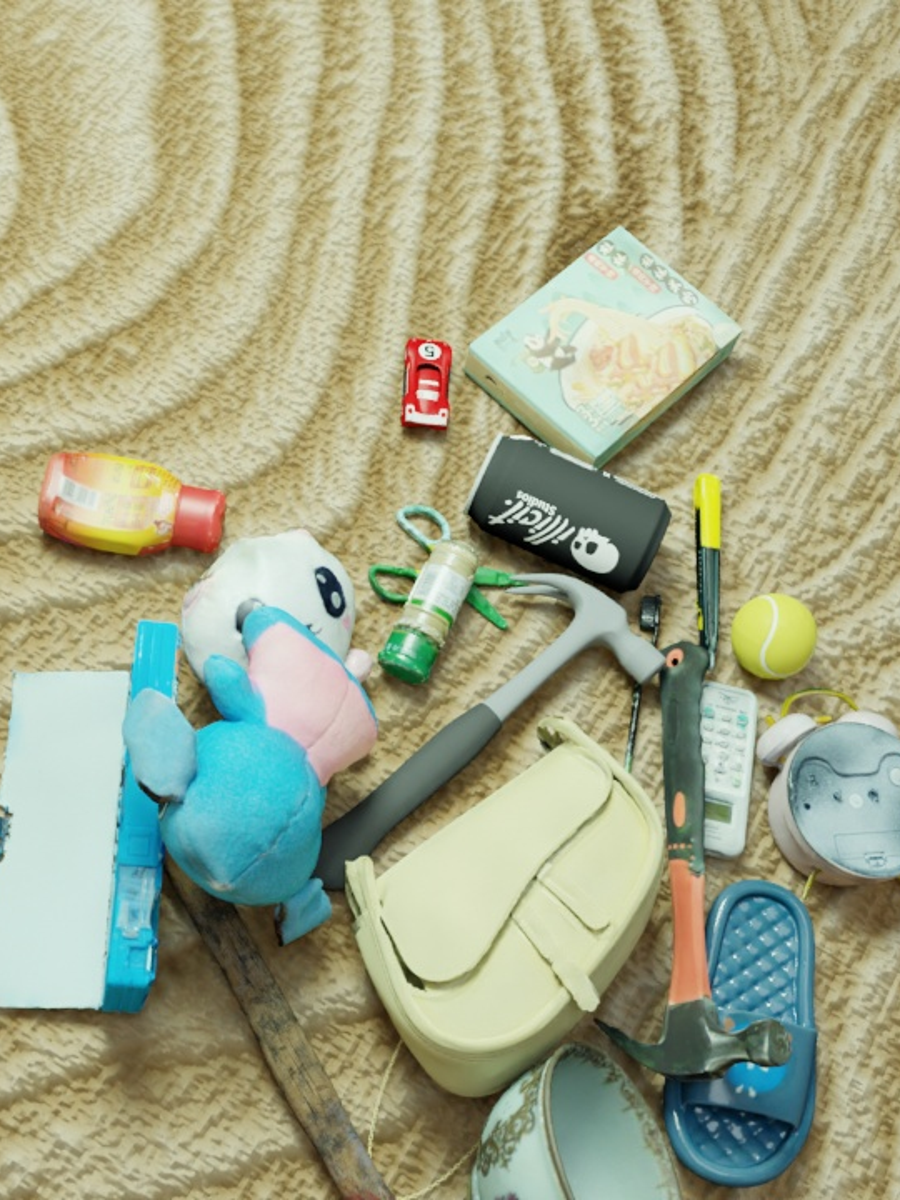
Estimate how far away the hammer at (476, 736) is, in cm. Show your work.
Edge pixels: (314, 873), (650, 644)
Actual size across the line of sight ~ 29.5 cm
Apparent size = sqrt((650 - 314)**2 + (873 - 644)**2) = 407 px
Focal length ~ 1530 px
Depth = focal length * actual size / apparent size = 1530 * 29.5 / 407 = 110.9 cm
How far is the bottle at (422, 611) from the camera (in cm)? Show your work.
Edge pixels: (464, 541), (398, 679)
Actual size across the line of sight ~ 11.4 cm
Apparent size = sqrt((464 - 398)**2 + (679 - 541)**2) = 153 px
Depth = focal length * actual size / apparent size = 1530 * 11.4 / 153 = 114.0 cm
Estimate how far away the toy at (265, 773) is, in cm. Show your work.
Edge pixels: (282, 608), (282, 942)
Actual size across the line of sight ~ 21.5 cm
Apparent size = 942 - 608 = 334 px
Depth = focal length * actual size / apparent size = 1530 * 21.5 / 334 = 98.5 cm
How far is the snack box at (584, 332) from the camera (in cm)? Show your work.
Edge pixels: (519, 420), (681, 275)
Actual size across the line of sight ~ 18.0 cm
Apparent size = sqrt((681 - 519)**2 + (420 - 275)**2) = 217 px
Depth = focal length * actual size / apparent size = 1530 * 18.0 / 217 = 126.9 cm
